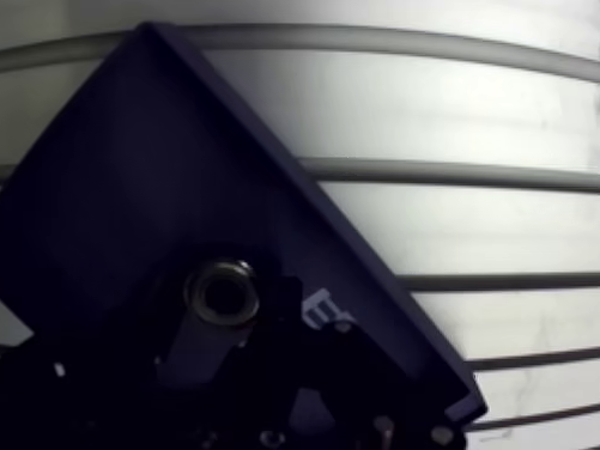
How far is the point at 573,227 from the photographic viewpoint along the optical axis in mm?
184

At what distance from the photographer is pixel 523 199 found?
0.179 m

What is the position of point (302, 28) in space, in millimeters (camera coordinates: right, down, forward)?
(1, -72, 156)

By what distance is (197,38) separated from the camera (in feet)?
0.510

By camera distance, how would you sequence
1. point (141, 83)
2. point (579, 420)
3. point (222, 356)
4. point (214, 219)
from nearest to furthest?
1. point (141, 83)
2. point (214, 219)
3. point (222, 356)
4. point (579, 420)

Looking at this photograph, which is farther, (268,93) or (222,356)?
(222,356)

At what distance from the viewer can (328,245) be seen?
179 mm

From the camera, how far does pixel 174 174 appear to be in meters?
0.167

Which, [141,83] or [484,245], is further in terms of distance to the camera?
[484,245]

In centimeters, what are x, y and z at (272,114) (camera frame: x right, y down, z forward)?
(-1.0, -4.0, 16.4)

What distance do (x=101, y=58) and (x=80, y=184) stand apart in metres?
0.050

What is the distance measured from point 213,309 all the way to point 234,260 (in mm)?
22

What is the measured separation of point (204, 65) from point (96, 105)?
4.5 cm

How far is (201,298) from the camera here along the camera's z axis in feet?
0.574

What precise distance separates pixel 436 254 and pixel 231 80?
109 millimetres

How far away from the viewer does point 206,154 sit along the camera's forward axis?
0.165 meters

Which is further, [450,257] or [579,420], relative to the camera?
[579,420]

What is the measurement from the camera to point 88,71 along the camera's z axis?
0.156 meters

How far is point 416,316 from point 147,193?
113 millimetres

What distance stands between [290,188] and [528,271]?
116 millimetres

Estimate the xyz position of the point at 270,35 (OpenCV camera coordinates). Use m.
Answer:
(-0.011, -0.069, 0.157)

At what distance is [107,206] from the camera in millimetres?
169

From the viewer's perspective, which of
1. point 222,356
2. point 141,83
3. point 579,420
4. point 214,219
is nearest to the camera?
point 141,83
